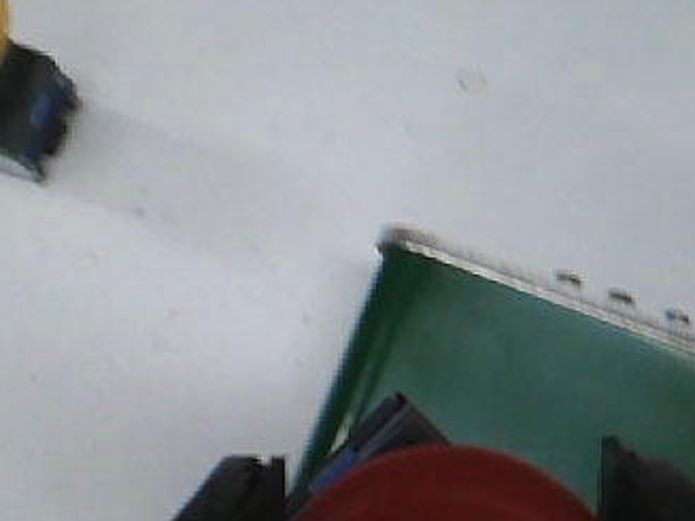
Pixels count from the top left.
pixel (156, 479) z-depth	295 millimeters
farther object (pixel (683, 371) | pixel (498, 239))	pixel (498, 239)
viewer distance to pixel (628, 383)	236 millimeters
farther one between pixel (364, 217) and pixel (373, 388)	pixel (364, 217)
spatial distance pixel (498, 239) to pixel (628, 383)	85 millimeters
distance camera to pixel (64, 103)	308 millimeters
